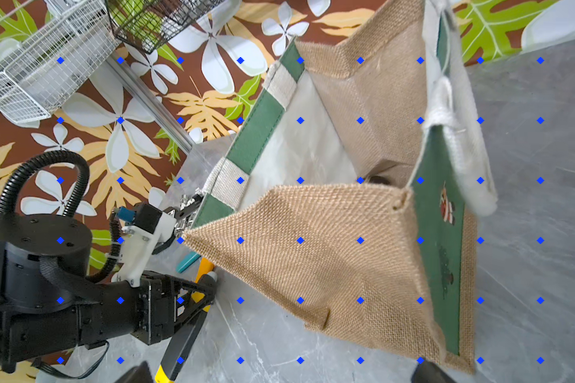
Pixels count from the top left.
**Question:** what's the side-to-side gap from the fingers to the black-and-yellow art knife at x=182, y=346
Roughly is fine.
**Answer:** left 5 in

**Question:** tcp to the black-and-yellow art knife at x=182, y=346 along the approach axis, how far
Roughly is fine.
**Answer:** 8 in

